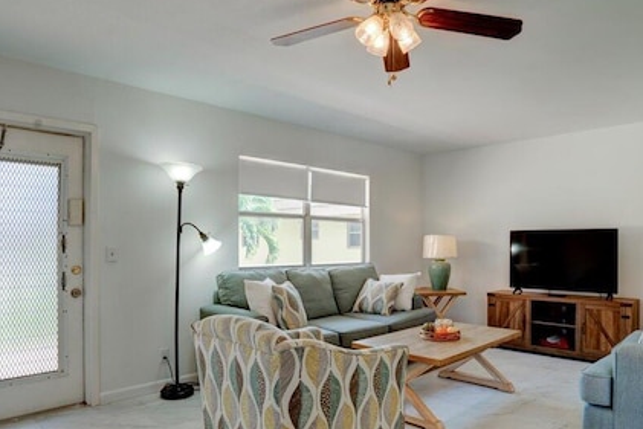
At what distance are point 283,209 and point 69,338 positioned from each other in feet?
7.22

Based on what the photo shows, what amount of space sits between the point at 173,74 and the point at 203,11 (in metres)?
1.06

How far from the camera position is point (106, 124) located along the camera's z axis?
3719 mm

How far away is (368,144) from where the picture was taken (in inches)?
223

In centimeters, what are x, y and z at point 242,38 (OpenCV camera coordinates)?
(-46, -105, 289)

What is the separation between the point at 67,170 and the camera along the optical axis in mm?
3605

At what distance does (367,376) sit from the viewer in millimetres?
2199

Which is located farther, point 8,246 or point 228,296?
point 228,296

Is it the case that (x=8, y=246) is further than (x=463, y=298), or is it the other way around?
(x=463, y=298)

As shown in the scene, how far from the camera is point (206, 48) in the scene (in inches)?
120

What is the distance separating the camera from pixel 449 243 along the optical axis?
545 cm

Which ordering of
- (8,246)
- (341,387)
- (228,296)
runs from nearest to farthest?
(341,387) < (8,246) < (228,296)

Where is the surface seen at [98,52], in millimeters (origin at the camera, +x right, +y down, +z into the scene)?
(-1420, -1033, 3191)

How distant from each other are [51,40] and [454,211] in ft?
15.1

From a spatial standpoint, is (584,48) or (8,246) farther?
(8,246)

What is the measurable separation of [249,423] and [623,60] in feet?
10.5

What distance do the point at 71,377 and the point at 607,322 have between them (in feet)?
15.3

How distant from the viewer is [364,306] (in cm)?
447

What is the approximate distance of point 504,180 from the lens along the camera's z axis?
5.50 m

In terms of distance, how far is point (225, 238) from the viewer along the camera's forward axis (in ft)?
14.1

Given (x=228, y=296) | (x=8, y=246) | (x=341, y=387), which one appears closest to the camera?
(x=341, y=387)

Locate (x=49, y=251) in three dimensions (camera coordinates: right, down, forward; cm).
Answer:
(-194, 28, 350)

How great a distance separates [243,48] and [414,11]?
1109 millimetres
